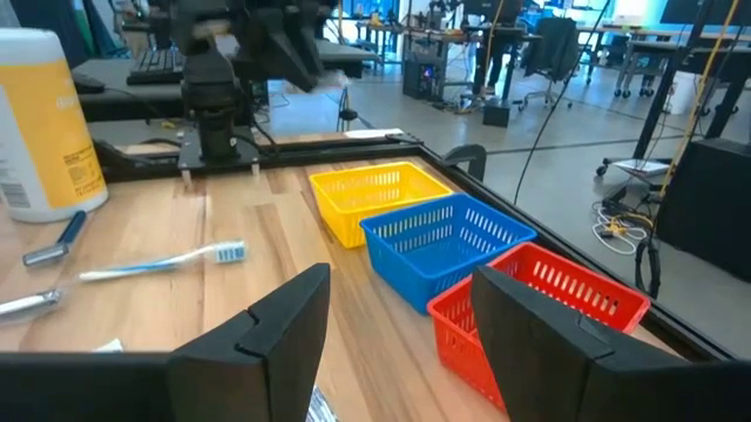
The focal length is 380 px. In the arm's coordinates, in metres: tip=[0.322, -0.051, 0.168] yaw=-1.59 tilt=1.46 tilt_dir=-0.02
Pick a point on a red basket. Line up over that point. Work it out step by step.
Red basket: at (601, 298)
Spot straight below the gripper: below the image
Gap right in the image ≈ 0.191 m
Gap up in the image ≈ 0.169 m
Image right, in the arm's axes = (cos(yaw), sin(yaw)) = (cos(-1.59), sin(-1.59)) = (-0.019, -1.000)
Image up, in the arm's axes = (-sin(yaw), cos(yaw)) = (1.000, -0.019)
Move = gap right × image right + gap up × image up = 0.191 × (-0.019, -1.000) + 0.169 × (1.000, -0.019) = (0.165, -0.194) m
Target = tip + move = (0.322, -0.051) + (0.165, -0.194) = (0.487, -0.245) m
Length of the move = √(0.165² + (-0.194)²) = 0.255 m
Lined up before the move (within 0.02 m)? 0.255 ≥ 0.02, so no
